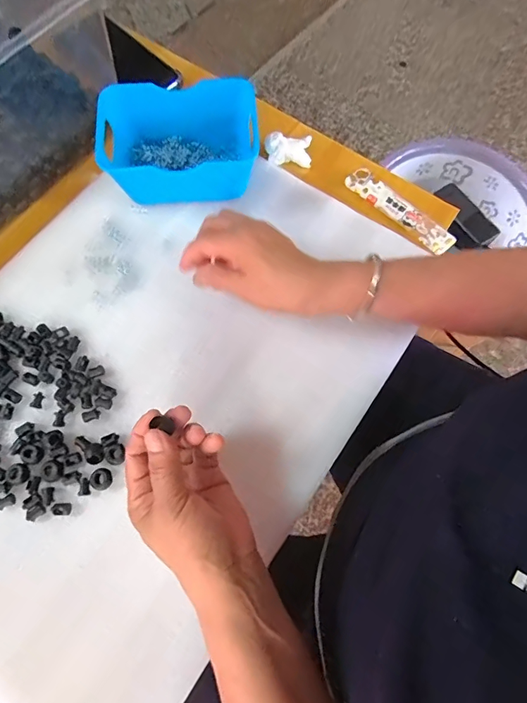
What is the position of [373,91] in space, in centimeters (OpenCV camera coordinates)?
(31.8, -74.9, 119.0)

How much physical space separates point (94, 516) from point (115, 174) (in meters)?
0.310

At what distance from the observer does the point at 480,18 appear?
1344mm

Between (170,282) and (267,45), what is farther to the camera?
(267,45)

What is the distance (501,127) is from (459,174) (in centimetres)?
56.3

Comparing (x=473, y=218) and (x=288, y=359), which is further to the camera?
(x=473, y=218)

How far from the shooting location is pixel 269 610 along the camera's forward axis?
28.2cm

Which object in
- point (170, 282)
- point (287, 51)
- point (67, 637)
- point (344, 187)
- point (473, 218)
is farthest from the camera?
point (287, 51)

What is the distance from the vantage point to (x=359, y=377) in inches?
15.32

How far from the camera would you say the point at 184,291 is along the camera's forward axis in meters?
0.402

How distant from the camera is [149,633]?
31.8 centimetres

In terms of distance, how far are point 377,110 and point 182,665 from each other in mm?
1294

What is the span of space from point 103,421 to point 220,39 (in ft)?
5.080

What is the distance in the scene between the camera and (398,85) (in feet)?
3.885

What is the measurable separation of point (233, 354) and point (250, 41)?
1.491m

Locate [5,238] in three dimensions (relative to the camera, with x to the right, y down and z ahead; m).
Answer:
(-0.286, -0.126, 0.458)

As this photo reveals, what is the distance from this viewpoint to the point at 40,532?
1.110 feet

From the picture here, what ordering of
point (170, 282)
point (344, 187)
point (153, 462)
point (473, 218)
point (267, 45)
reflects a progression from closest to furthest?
point (153, 462) < point (170, 282) < point (344, 187) < point (473, 218) < point (267, 45)

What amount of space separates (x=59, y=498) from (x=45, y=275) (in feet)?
0.711

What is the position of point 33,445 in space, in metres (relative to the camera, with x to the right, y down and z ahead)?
(-0.199, 0.081, 0.357)

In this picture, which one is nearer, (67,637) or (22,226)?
(67,637)

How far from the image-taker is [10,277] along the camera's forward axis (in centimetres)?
41.5

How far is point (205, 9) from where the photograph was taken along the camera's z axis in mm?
1380
